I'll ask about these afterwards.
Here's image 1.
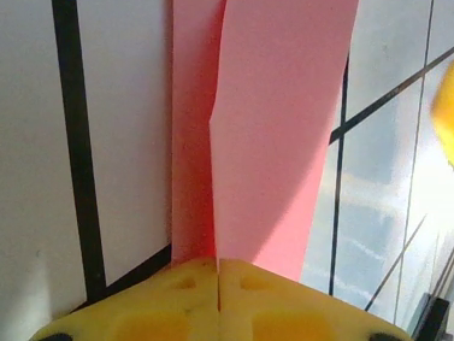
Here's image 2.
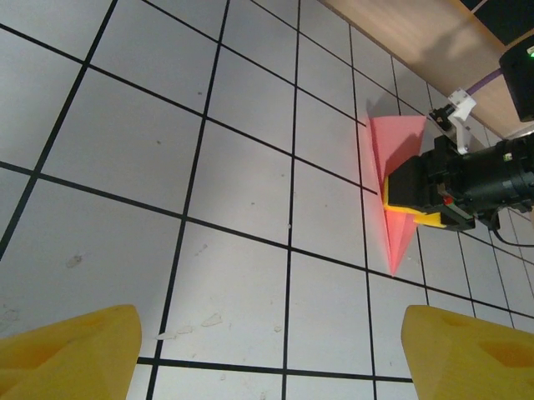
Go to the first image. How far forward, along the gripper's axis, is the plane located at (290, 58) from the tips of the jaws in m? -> approx. 0.032 m
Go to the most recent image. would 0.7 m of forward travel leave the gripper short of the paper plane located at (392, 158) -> no
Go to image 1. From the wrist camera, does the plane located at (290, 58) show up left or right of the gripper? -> right
